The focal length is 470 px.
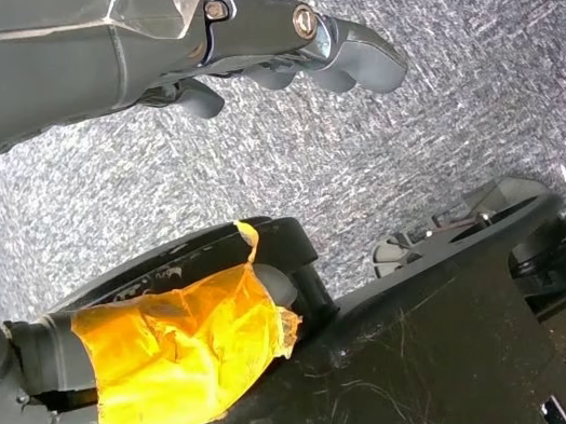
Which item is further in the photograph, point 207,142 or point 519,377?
point 207,142

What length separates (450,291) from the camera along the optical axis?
0.466 feet

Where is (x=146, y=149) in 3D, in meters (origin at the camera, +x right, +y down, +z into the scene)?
(-0.227, -0.104, 0.764)

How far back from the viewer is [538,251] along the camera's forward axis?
0.646 ft

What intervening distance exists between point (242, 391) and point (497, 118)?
505mm

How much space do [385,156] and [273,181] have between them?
0.163 meters

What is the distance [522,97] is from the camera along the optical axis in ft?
1.668

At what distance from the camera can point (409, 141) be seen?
1.865 feet

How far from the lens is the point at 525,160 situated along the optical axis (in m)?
0.512

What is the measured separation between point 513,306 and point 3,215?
103.7 centimetres

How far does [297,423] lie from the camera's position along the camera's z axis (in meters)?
0.108

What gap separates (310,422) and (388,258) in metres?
0.491

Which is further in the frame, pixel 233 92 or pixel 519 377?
pixel 233 92

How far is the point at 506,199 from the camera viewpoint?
1.686ft

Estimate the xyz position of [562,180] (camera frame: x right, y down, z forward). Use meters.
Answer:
(0.295, -0.034, 0.497)

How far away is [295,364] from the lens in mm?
113

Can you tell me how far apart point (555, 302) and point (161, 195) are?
664 mm

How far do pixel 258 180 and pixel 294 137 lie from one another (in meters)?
0.083

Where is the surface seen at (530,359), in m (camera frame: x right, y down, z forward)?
(0.077, 0.046, 0.147)

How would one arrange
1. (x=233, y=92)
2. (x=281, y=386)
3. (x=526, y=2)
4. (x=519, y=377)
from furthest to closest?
(x=233, y=92) → (x=526, y=2) → (x=519, y=377) → (x=281, y=386)

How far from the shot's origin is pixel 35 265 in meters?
0.930

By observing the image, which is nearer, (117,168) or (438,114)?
(438,114)

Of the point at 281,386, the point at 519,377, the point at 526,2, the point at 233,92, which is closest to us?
the point at 281,386
